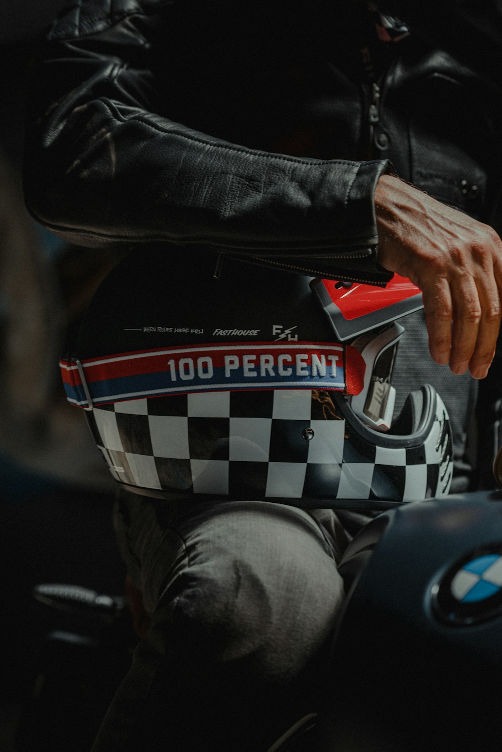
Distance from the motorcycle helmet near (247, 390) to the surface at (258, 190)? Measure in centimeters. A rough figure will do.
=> Looks like 16cm.
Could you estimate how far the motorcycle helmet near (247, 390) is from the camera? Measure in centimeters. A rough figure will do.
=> Approximately 69cm.
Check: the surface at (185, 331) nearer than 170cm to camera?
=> Yes.
